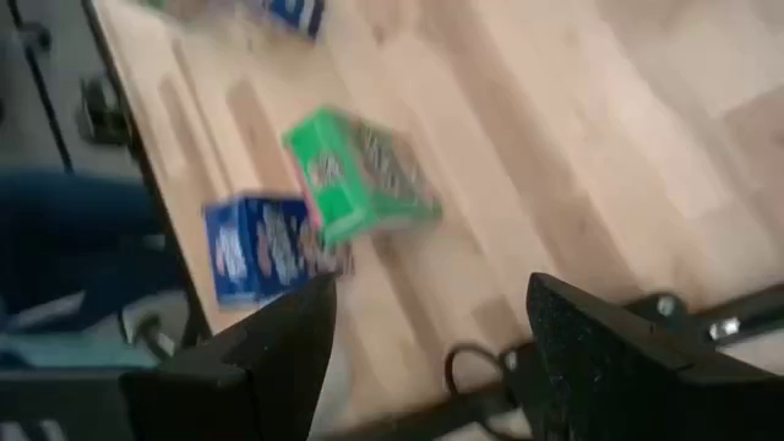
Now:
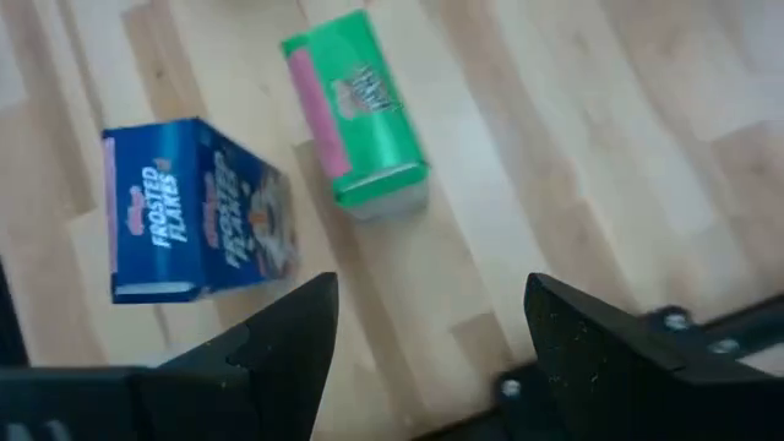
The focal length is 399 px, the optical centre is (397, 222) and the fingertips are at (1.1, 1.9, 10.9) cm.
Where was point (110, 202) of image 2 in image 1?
[208, 250]
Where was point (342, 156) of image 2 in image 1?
[317, 214]
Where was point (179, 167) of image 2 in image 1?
[239, 225]
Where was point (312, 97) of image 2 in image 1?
[298, 173]
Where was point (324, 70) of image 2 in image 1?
[302, 153]
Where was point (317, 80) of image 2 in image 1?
[298, 161]
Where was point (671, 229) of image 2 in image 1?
[677, 211]
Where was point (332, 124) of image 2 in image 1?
[309, 192]
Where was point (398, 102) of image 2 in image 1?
[353, 168]
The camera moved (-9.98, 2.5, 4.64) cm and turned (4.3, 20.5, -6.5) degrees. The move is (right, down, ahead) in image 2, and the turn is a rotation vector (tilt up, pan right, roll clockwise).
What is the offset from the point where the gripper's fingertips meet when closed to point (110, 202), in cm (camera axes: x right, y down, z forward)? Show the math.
In image 1: (208, 250)
Lens distortion: small
With the camera's turn undone = (208, 250) rotated by (-4.3, -20.5, 6.5) degrees = (-21, 255)
Disparity in x = -21 - 110 = -131 px
Pixels from centre = -21 - 397 = -418 px
Depth = (focal length × move right - pixels from centre × move ahead) / disparity = (399 × (-9.98) - (-418) × 4.64) / (-131) = (-3982.02 - (-1939.52)) / (-131) = -2042.5 / (-131) = 15.6 cm
Right of the camera ≈ -11.4 cm
Down from the camera ≈ -0.8 cm
From the fingertips = (right, down, depth) - fingertips = (-11.4, -0.8, 15.6) - (1.1, 1.9, 10.9) = (-12.5, -2.7, 4.7) cm
Between the fingers? no
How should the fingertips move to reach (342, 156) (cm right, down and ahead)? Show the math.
In image 1: (317, 214)
Lens distortion: small
With the camera's turn undone = (317, 214) rotated by (-4.3, -20.5, 6.5) degrees = (149, 226)
Disparity in x = 149 - 342 = -193 px
Pixels from centre = 149 - 397 = -248 px
Depth = (focal length × move right - pixels from centre × move ahead) / disparity = (399 × (-9.98) - (-248) × 4.64) / (-193) = (-3982.02 - (-1150.72)) / (-193) = -2831.3 / (-193) = 14.7 cm
Right of the camera = (x - centre x) × depth / focal length = (342 - 397) × 14.7 / 399 = -2.0 cm
Down from the camera = (y - centre y) × depth / focal length = (156 - 222) × 14.7 / 399 = -2.4 cm
From the fingertips = (right, down, depth) - fingertips = (-2.0, -2.4, 14.7) - (1.1, 1.9, 10.9) = (-3.1, -4.3, 3.8) cm
Between the fingers? no
